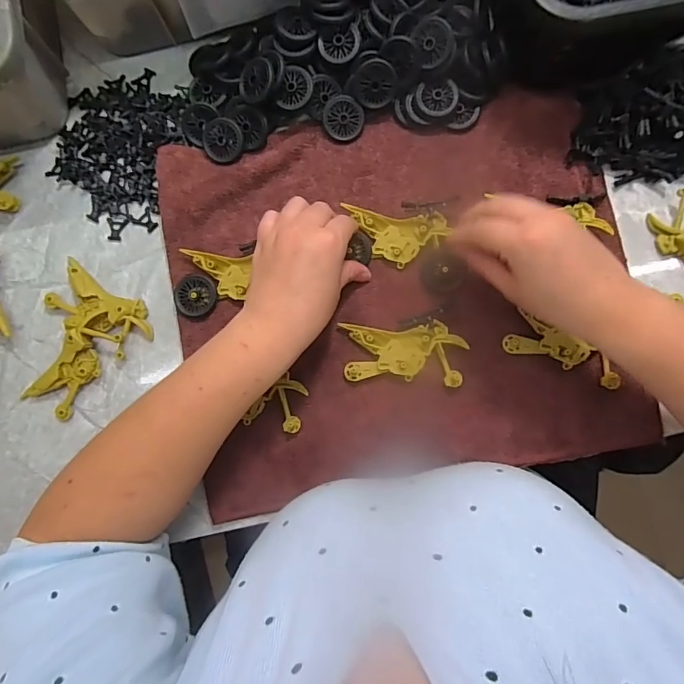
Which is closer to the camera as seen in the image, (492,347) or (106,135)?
(492,347)

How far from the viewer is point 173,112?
0.42 m

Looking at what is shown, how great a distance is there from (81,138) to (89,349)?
20.4 centimetres

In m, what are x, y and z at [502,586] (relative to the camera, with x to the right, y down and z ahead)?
(0.083, 0.127, 0.235)

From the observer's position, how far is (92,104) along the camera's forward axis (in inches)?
17.02

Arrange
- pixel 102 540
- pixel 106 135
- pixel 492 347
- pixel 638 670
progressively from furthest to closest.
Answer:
1. pixel 106 135
2. pixel 492 347
3. pixel 102 540
4. pixel 638 670

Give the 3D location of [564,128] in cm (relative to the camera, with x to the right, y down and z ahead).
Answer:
(19.8, -19.0, 40.2)

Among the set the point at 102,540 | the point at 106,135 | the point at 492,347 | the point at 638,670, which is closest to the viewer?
the point at 638,670

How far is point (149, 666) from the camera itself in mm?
248

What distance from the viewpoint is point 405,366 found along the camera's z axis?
381 millimetres

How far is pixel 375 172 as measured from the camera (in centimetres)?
40.9

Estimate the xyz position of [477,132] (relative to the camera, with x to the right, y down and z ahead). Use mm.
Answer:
(124, -192, 412)

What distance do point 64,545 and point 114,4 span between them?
1.431 feet

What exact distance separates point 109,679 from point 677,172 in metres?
0.55

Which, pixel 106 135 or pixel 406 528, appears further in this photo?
pixel 106 135

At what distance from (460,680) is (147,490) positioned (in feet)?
0.71

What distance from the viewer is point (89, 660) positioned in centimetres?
23.8

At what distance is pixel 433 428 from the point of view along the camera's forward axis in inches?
15.00

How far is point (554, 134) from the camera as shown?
404 mm

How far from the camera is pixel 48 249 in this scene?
0.42 m

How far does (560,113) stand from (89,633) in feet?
1.70

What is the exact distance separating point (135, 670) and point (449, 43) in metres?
0.49

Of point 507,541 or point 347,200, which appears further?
point 347,200
